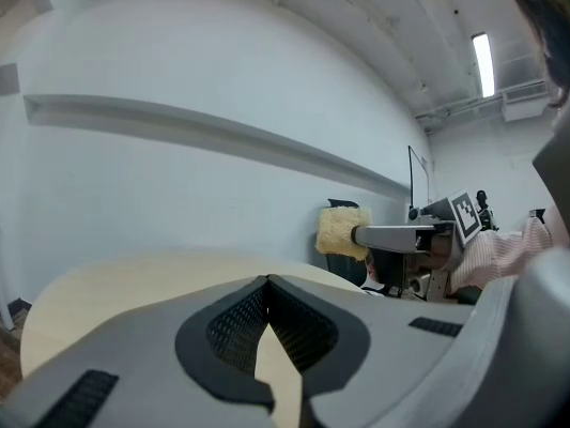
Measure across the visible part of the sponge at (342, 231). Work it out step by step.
Actual size ≈ 6.3 cm
Edge pixels: (341, 255), (344, 206)
Apparent size = √((344 − 341)² + (255 − 206)²) = 49 px
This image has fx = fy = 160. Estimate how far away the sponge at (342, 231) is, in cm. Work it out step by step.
Depth = focal length × actual size ÷ apparent size = 160 × 6.3 ÷ 49 = 20.6 cm
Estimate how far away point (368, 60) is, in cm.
149.9
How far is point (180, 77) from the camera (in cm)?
67.0
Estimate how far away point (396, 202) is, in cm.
176.9
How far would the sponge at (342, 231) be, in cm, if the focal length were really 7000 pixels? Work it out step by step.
Depth = focal length × actual size ÷ apparent size = 7000 × 6.3 ÷ 49 = 900.0 cm
